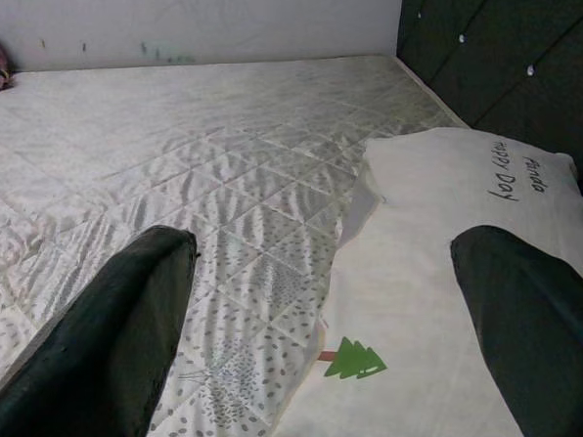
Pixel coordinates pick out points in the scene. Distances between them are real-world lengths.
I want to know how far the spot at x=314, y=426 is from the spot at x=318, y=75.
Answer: 105.7 cm.
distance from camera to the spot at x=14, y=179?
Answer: 79.7 cm.
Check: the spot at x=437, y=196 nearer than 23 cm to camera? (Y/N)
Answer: N.
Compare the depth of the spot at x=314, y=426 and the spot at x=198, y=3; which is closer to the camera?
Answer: The spot at x=314, y=426.
